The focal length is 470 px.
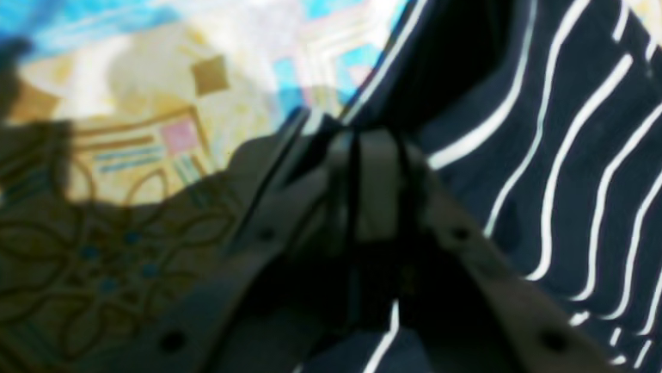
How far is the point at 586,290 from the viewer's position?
6.34 inches

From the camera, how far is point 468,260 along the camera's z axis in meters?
0.076

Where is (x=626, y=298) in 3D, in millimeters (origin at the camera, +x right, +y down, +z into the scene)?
(116, 44, 172)

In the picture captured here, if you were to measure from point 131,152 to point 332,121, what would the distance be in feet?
0.152

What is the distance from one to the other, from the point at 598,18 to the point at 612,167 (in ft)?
0.165

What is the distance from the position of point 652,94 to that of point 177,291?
16.3 cm

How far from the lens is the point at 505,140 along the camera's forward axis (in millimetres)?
131

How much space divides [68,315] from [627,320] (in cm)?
19.0

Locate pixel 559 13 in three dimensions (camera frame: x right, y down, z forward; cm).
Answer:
(6.6, -5.0, 13.0)

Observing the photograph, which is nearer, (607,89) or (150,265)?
(150,265)

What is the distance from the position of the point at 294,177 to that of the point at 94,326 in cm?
5.6

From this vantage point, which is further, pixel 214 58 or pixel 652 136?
pixel 652 136

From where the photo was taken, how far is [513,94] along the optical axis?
0.129 meters

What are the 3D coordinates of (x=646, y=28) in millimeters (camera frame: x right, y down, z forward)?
(110, -55, 153)

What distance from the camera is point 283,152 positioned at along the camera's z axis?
0.383 ft

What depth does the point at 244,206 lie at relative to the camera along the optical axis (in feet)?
0.382

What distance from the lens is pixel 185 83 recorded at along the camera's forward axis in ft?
0.348

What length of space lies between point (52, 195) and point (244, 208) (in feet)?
0.129

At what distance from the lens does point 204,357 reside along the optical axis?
0.063 metres

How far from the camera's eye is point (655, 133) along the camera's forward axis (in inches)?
6.19
